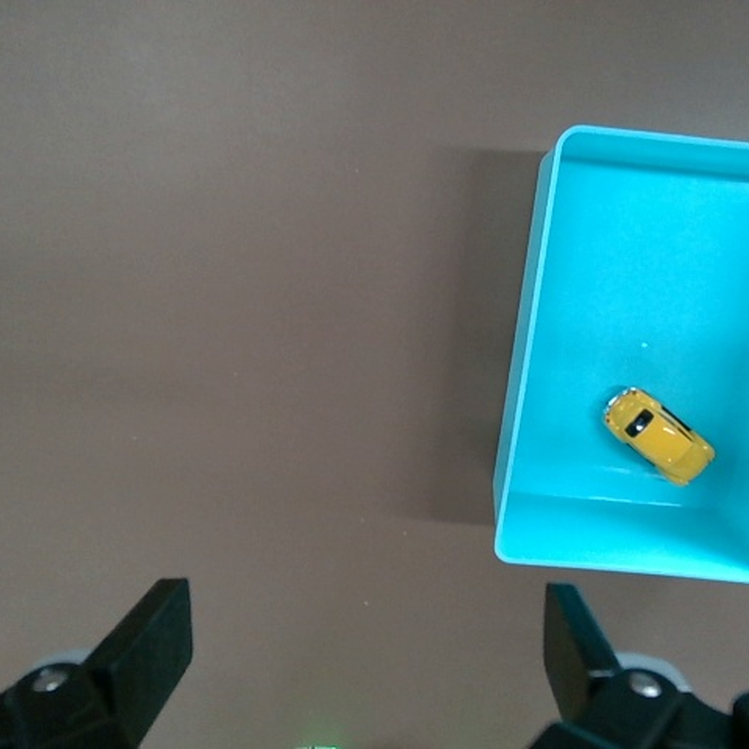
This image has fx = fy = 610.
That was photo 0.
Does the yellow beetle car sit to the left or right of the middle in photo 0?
Right
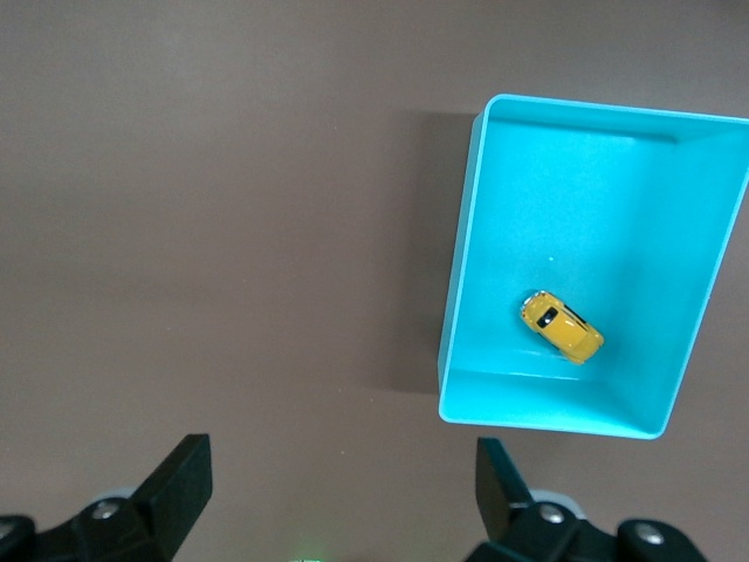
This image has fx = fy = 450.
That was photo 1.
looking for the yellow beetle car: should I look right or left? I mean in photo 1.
Right
